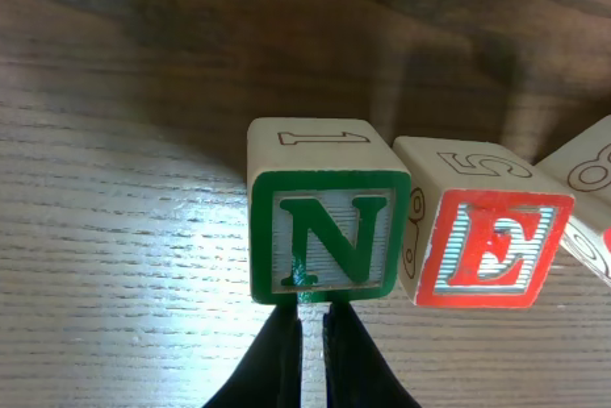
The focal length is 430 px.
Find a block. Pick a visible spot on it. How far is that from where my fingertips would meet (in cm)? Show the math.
Where the fingertips would meet: at (304, 322), depth ~ 9.5 cm
Block: at (327, 175), depth ~ 7.7 cm
Forward = object depth - fingertip depth = 7.7 - 9.5 = -1.8 cm
Right of the fingertips ~ 0.4 cm
Down from the fingertips ~ -3.3 cm
Straight-line distance = sqrt(forward**2 + right**2 + down**2) = sqrt((-1.8)**2 + 0.4**2 + (-3.3)**2) = 3.8 cm
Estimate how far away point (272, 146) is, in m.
0.09
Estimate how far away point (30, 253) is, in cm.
10.6
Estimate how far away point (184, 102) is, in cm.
9.7
